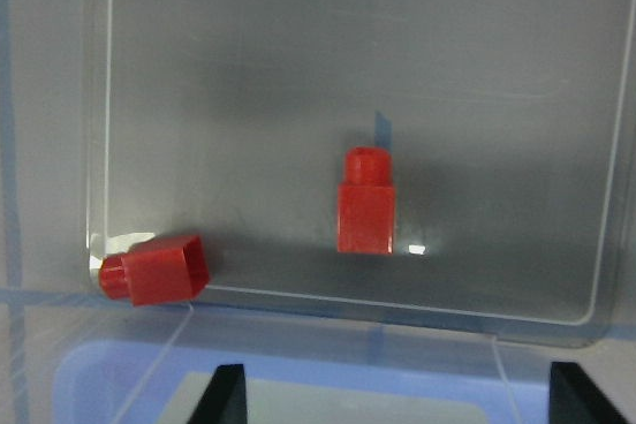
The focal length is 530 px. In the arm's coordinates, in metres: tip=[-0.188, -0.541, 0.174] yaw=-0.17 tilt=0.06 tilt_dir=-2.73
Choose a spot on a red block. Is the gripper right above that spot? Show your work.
Red block: at (368, 196)
Going straight down, the gripper lands at: (393, 253)
Offset right in the picture ≈ -0.014 m
Offset up in the picture ≈ 0.032 m
Picture right, in the arm's axes = (cos(yaw), sin(yaw)) = (cos(-0.17), sin(-0.17)) = (0.986, -0.169)
Picture up, in the arm's axes = (-sin(yaw), cos(yaw)) = (0.169, 0.986)
Move = offset right · picture right + offset up · picture up = -0.014 · (0.986, -0.169) + 0.032 · (0.169, 0.986) = (-0.008, 0.034) m
Target = tip + move = (-0.188, -0.541) + (-0.008, 0.034) = (-0.196, -0.507) m
Distance to move = √((-0.008)² + 0.034²) = 0.035 m
Lined up (within 0.02 m)? 0.035 ≥ 0.02, so no
